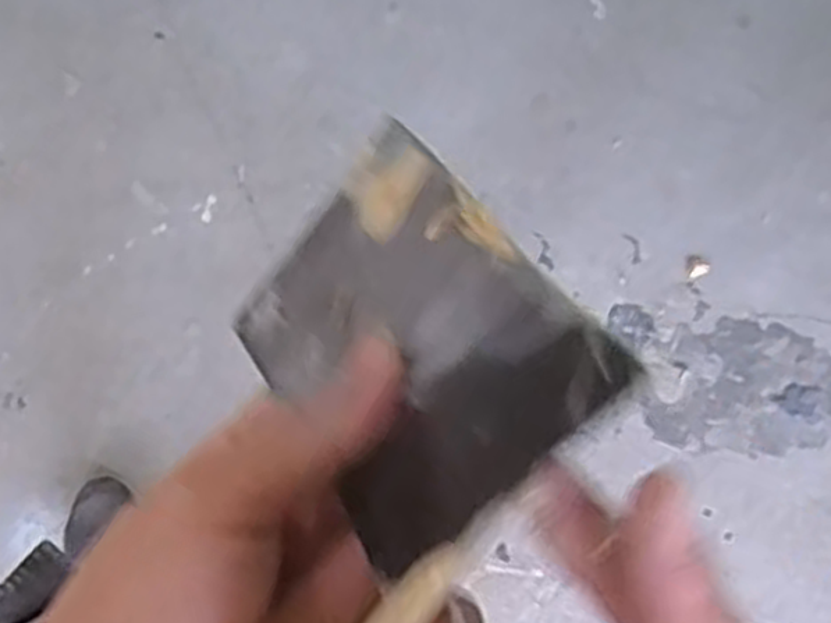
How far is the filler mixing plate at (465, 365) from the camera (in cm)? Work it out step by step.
Opposite edges: (295, 244), (527, 474)
True size ≈ 7.7 cm
Apparent size = √((527 − 295)² + (474 − 244)²) = 327 px
Focal length ≈ 1070 px
Depth = focal length × true size ÷ apparent size = 1070 × 7.7 ÷ 327 = 25.2 cm
